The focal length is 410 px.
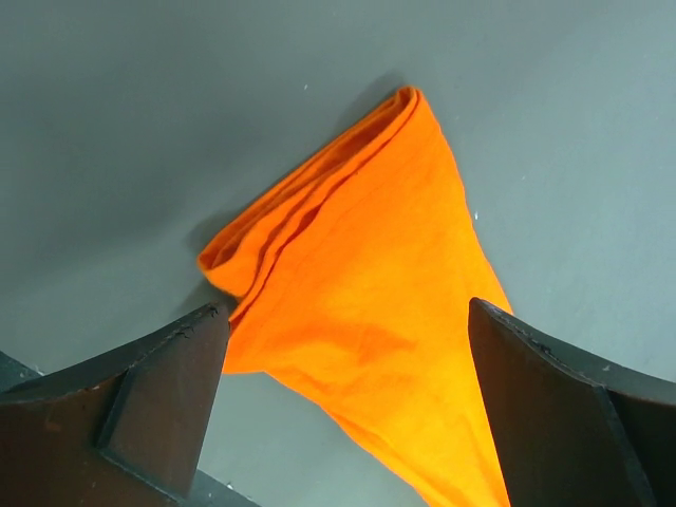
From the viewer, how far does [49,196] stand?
0.150m

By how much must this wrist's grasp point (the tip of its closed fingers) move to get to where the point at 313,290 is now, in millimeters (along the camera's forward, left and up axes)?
(63, 16, 0)

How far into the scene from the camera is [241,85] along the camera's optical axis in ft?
0.560

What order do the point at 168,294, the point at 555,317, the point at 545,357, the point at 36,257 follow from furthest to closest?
the point at 555,317, the point at 168,294, the point at 36,257, the point at 545,357

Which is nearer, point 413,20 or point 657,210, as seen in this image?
point 413,20

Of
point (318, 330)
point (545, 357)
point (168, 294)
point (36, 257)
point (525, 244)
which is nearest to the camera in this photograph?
point (545, 357)

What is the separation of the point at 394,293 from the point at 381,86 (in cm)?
11.4

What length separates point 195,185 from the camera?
0.571ft

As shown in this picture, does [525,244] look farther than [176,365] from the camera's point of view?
Yes

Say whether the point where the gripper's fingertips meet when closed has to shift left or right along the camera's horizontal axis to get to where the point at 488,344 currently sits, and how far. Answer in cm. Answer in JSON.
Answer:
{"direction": "right", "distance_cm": 4.3}

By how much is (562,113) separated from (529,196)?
2.40 inches

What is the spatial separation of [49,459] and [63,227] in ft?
0.393

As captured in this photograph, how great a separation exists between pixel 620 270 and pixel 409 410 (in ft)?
0.916

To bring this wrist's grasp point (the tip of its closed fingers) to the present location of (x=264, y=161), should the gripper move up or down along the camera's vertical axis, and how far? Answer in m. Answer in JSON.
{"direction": "up", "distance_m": 0.061}

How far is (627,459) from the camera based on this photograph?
0.063 m

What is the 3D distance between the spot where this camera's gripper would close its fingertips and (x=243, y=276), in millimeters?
61

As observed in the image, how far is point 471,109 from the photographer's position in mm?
240

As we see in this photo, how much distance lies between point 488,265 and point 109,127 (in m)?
0.242

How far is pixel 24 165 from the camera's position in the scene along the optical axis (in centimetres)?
14.3

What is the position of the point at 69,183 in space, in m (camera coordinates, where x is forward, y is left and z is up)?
(0.151, 0.102, 0.026)

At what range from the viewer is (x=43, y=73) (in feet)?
0.452

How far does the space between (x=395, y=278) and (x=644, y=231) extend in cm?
32.0

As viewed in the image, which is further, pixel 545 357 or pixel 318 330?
pixel 318 330

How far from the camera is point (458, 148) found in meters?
0.244

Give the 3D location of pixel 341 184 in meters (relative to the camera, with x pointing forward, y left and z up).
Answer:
(0.203, 0.001, 0.034)

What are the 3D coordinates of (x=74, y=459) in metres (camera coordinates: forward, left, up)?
(0.067, 0.044, -0.034)

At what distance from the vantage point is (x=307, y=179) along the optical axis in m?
0.196
